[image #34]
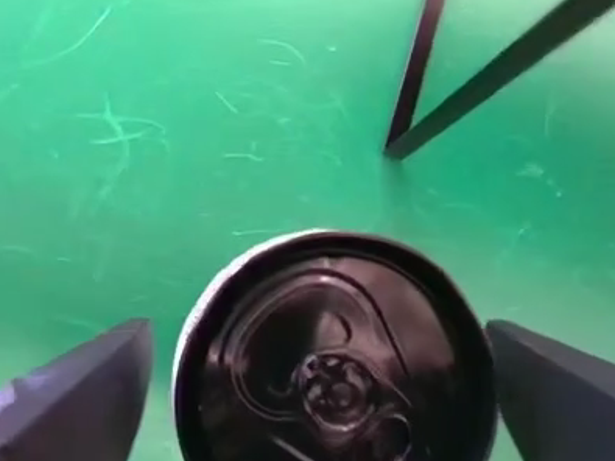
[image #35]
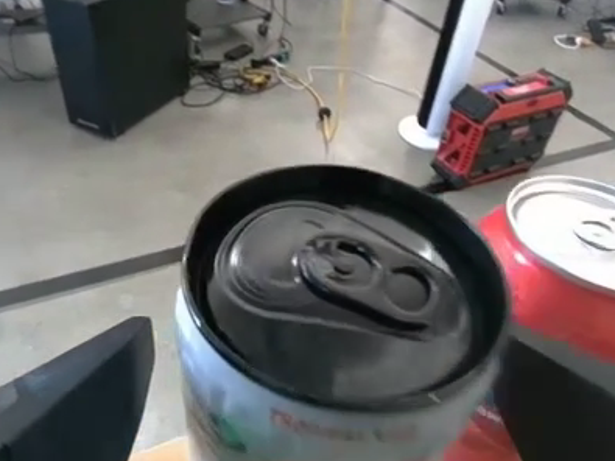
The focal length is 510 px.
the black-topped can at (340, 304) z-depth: 3.6 inches
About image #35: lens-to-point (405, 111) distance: 105.9 inches
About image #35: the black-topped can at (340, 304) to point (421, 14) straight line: 162.6 inches
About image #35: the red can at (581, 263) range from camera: 5.8 inches
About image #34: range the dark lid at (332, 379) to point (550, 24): 4.4 inches
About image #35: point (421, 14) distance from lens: 150.2 inches
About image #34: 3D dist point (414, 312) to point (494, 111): 8.1 inches
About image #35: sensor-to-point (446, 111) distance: 92.0 inches
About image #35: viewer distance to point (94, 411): 2.9 inches
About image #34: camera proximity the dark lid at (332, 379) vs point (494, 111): the dark lid at (332, 379)
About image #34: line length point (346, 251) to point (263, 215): 5.8 inches
